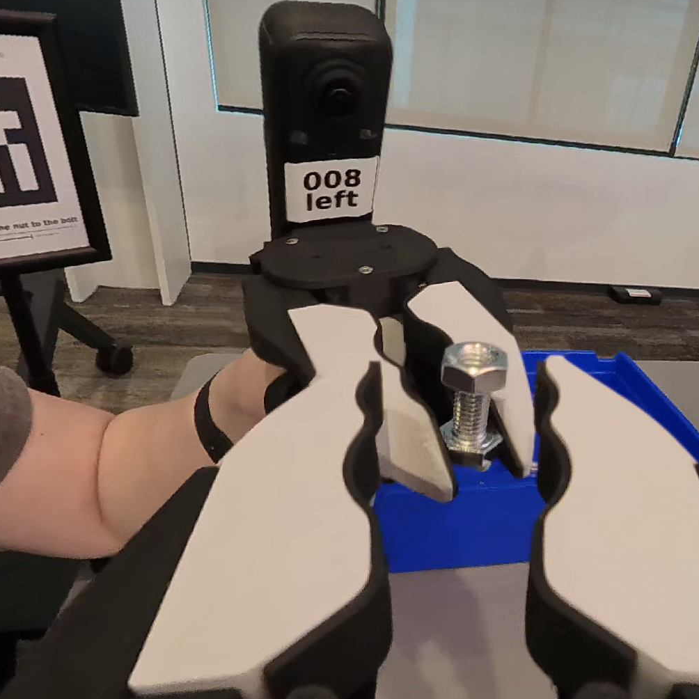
**Tell me how far it is between the blue bin at (447, 526) and the bolt at (470, 411). Measure in cm.**
~29.9 centimetres

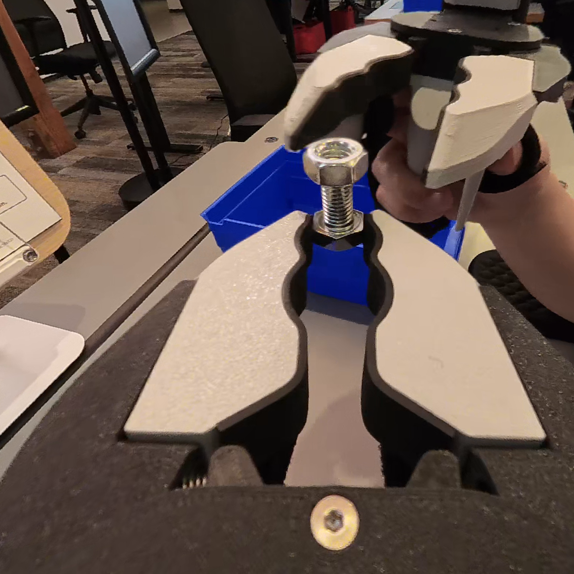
**Tell me how far it is between the blue bin at (254, 208) and the silver bolt at (336, 208). Measure in cm.**
~47.2 centimetres

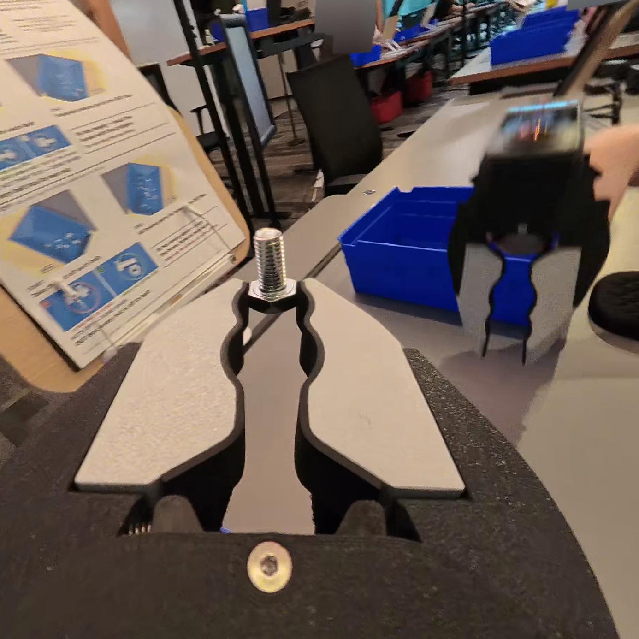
**Tell me how far it is between the shiny silver threaded steel bolt at (269, 264) and the bright blue plastic bin at (396, 247). Measure in cm.**
~42.5 centimetres

